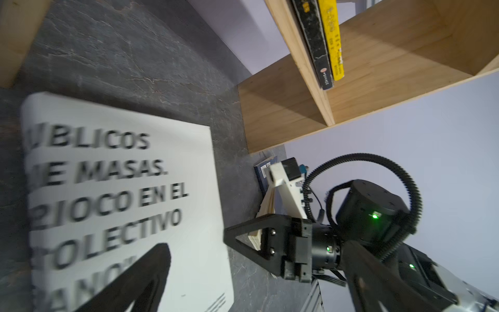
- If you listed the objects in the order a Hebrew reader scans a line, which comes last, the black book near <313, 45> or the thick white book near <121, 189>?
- the thick white book
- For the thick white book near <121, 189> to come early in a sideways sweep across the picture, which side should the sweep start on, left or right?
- left
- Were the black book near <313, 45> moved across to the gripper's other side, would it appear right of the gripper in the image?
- no
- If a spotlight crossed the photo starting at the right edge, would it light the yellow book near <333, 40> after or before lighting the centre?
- before
